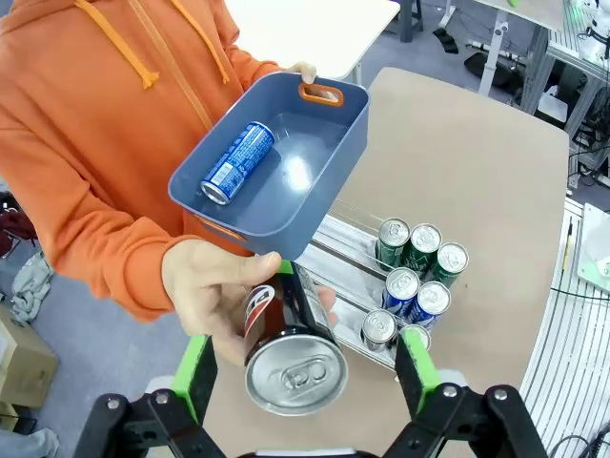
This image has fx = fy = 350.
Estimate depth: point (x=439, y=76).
2.17 m.
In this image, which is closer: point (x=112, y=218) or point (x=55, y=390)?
Point (x=112, y=218).
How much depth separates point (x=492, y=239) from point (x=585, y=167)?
0.95 m.
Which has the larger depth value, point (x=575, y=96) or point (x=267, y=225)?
Point (x=575, y=96).
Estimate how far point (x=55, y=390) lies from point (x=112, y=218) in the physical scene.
1.87 m.
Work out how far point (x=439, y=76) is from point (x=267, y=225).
2.26 m.
